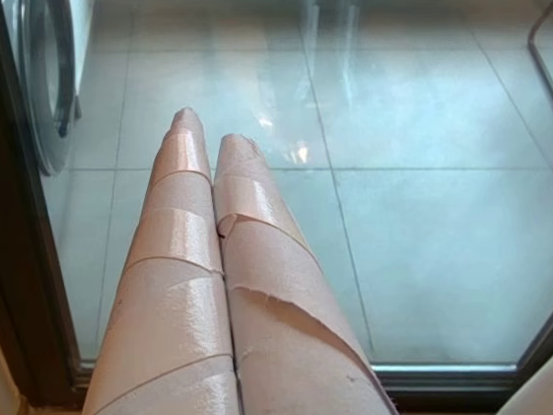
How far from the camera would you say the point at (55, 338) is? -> 1029 millimeters
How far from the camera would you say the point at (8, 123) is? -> 692 millimeters
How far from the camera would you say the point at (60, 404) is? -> 1165 millimeters
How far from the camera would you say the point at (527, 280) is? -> 1119 millimeters
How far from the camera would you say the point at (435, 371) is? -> 1319 millimeters
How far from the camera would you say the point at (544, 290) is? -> 1148 millimeters
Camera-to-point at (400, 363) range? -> 1302 millimeters
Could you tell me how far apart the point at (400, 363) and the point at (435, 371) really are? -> 71 millimeters
